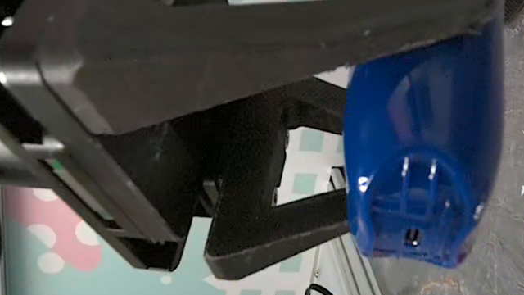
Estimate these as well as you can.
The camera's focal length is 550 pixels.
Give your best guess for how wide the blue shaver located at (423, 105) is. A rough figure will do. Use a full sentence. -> To grasp the blue shaver located at (423, 105), the gripper must open about 3 centimetres.
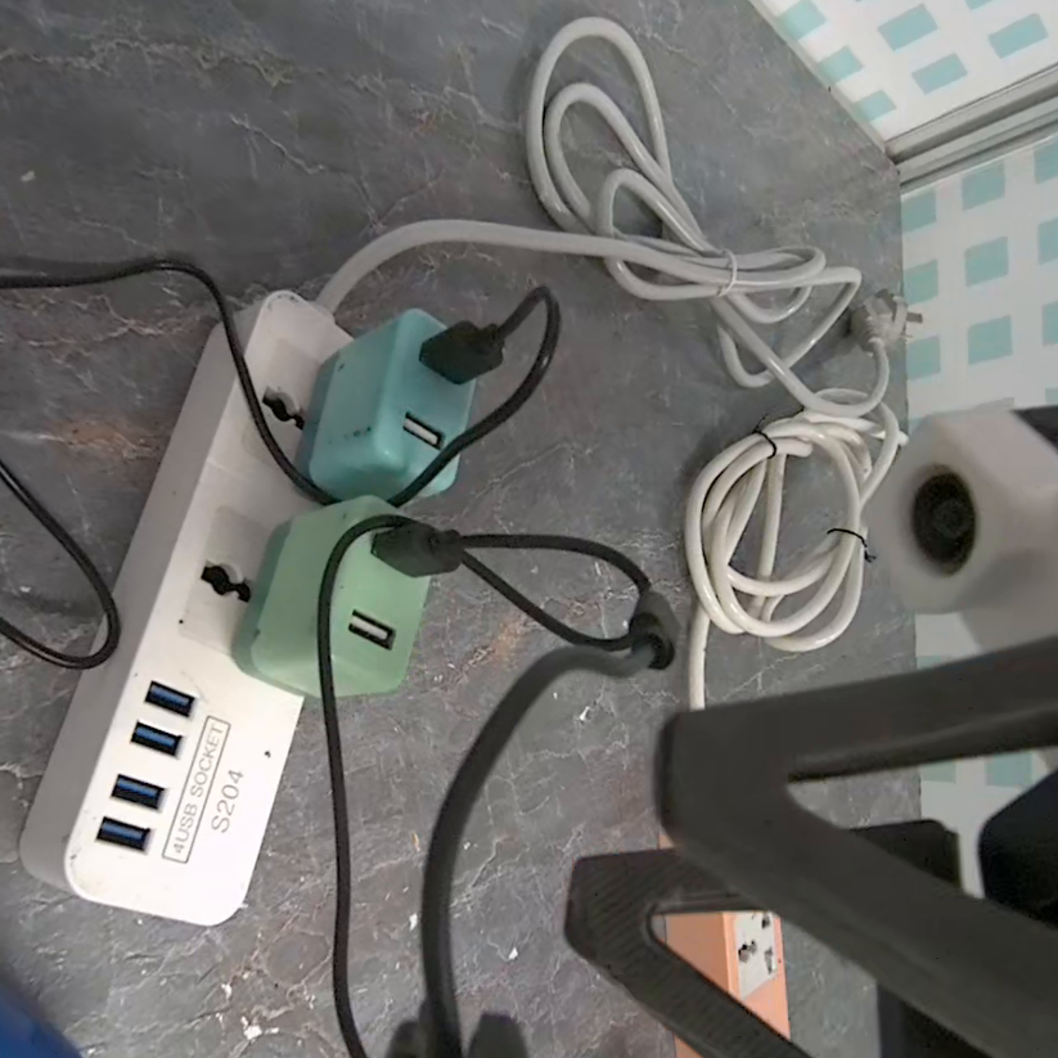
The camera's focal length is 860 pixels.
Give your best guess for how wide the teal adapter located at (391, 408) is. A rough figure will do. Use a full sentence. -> To grasp the teal adapter located at (391, 408), the gripper must open about 4 centimetres.
